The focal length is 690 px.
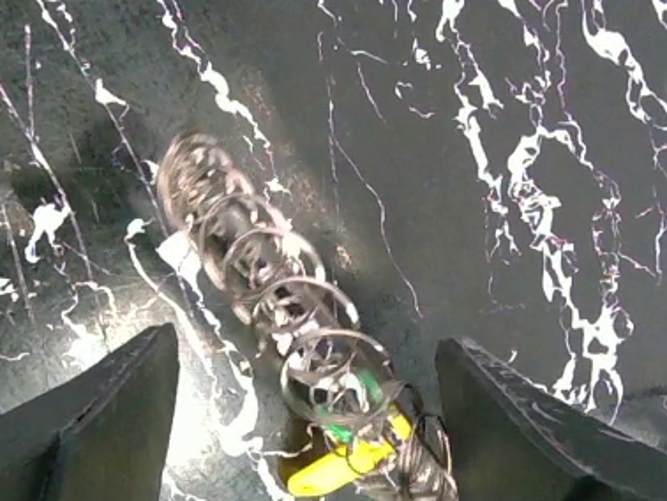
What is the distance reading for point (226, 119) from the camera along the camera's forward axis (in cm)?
25.7

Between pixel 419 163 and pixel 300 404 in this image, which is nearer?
pixel 300 404

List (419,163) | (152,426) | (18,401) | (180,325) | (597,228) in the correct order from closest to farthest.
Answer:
(152,426), (18,401), (180,325), (419,163), (597,228)

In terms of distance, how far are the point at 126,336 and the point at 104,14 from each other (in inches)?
4.42

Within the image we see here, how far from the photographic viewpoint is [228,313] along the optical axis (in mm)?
266

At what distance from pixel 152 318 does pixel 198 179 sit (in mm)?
54

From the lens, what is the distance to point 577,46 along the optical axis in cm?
34.3

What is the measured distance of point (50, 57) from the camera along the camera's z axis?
0.22 meters

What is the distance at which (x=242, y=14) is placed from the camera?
0.26 meters

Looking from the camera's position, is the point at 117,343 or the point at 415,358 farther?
the point at 415,358

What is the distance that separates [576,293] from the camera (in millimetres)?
363

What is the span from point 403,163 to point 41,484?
24.3 centimetres

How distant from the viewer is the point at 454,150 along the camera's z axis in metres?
0.31

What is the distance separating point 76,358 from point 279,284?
3.01 inches

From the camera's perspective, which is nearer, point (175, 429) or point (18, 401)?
point (18, 401)

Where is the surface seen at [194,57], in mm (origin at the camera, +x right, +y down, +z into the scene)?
(-50, -70, 248)

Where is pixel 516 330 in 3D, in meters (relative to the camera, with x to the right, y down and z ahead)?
(0.091, 0.040, 0.344)

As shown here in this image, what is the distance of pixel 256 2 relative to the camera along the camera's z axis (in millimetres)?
258

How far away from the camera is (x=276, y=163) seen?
0.883 ft

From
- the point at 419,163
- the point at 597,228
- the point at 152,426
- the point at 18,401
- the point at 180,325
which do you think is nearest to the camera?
the point at 152,426

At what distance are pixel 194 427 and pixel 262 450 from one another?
0.105 feet

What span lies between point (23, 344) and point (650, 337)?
13.15 inches

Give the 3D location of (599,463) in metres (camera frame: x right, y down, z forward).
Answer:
(0.029, 0.023, 0.075)
